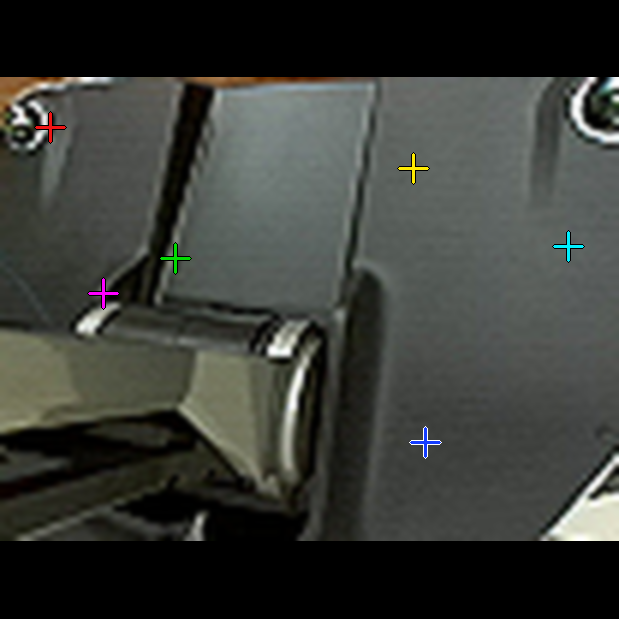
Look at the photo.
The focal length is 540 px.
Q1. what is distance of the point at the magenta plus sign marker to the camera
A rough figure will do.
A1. ~49 centimetres

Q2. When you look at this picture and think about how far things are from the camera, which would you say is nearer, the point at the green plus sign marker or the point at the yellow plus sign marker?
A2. the point at the yellow plus sign marker

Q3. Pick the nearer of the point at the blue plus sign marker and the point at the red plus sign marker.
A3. the point at the blue plus sign marker

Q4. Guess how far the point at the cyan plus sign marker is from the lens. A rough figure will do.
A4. ~39 centimetres

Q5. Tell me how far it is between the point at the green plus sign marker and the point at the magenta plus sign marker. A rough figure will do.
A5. ~7 centimetres

